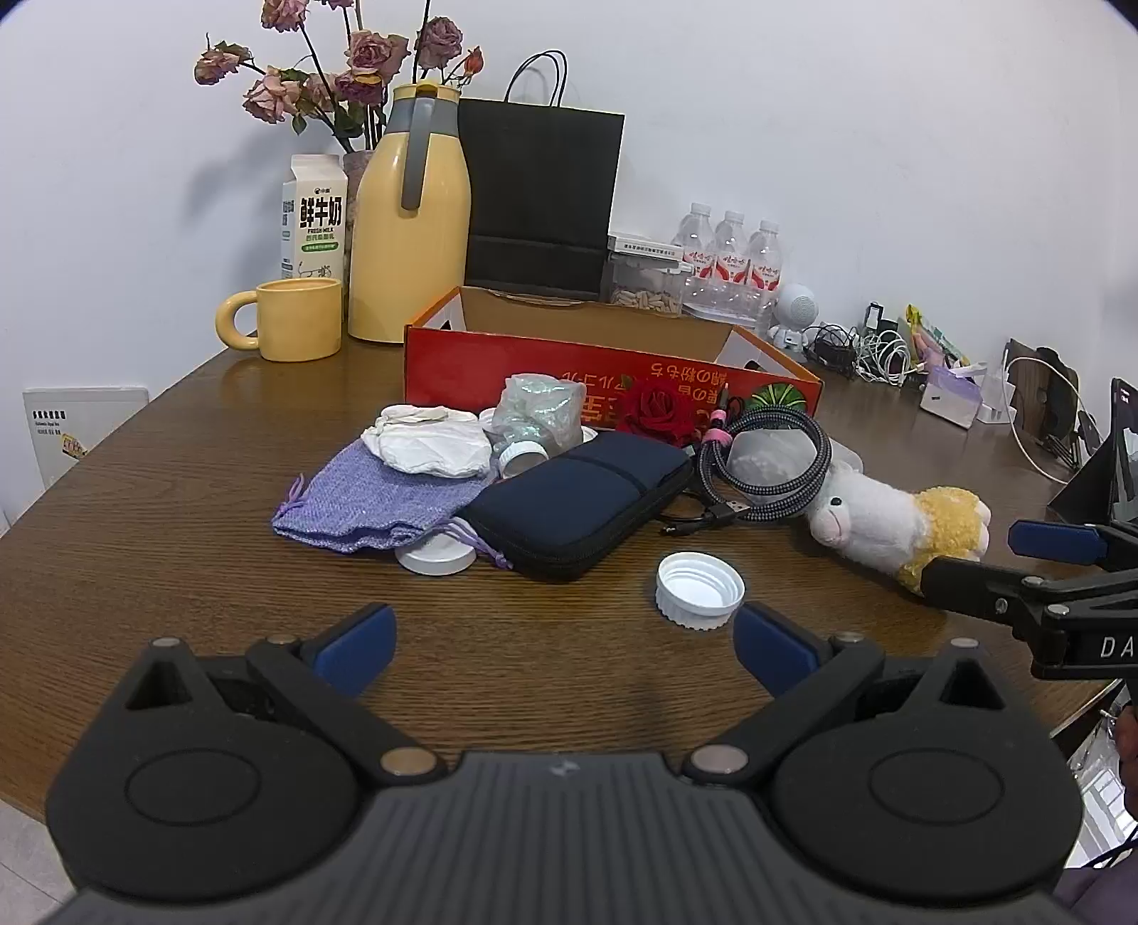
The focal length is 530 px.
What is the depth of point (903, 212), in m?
0.80
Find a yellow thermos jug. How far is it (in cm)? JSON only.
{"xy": [412, 201], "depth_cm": 48.7}
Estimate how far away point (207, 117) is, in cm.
58.0
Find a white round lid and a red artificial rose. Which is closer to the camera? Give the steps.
White round lid: at (440, 553), depth: about 23.8 cm
Red artificial rose: at (653, 409), depth: about 35.7 cm
Depths: 23.8 < 35.7
Answer: white round lid
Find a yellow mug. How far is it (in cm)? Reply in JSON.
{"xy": [298, 313], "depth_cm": 46.7}
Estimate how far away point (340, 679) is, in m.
0.10
